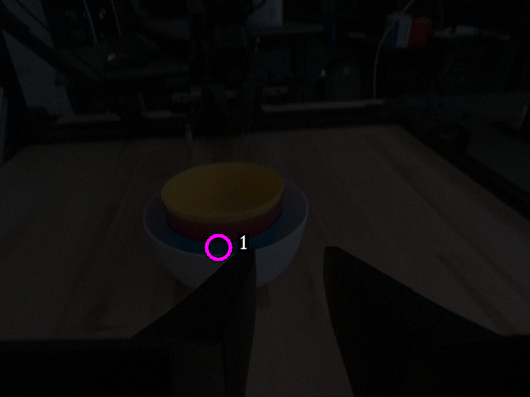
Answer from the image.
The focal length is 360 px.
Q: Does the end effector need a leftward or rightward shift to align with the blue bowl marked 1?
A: left
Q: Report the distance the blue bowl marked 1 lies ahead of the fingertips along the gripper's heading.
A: roughly 18.1 centimeters
